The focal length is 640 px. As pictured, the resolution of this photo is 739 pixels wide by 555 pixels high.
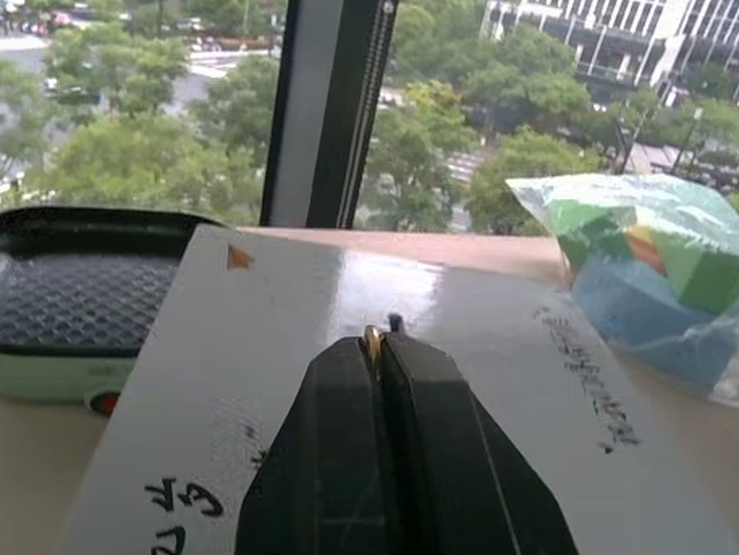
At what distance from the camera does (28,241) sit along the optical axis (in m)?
0.40

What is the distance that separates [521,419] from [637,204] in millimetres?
470

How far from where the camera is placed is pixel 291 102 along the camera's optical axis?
2.835 ft

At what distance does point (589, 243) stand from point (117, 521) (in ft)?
1.71

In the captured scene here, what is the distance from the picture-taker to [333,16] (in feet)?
2.54

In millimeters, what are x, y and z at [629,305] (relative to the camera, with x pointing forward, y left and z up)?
(525, -206, -23)

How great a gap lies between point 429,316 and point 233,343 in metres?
0.06

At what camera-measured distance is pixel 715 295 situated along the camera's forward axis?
0.48 metres

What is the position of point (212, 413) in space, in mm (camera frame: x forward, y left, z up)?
(119, 30, -26)

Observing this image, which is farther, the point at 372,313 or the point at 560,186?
the point at 560,186

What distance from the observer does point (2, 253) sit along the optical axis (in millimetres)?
389

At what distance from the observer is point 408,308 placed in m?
0.17

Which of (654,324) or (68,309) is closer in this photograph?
(68,309)

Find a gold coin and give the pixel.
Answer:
(371,337)

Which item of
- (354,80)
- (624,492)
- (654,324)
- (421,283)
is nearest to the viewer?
(624,492)

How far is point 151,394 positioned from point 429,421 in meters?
0.07

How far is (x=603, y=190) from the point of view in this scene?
59.4 cm

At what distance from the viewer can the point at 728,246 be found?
1.620 ft
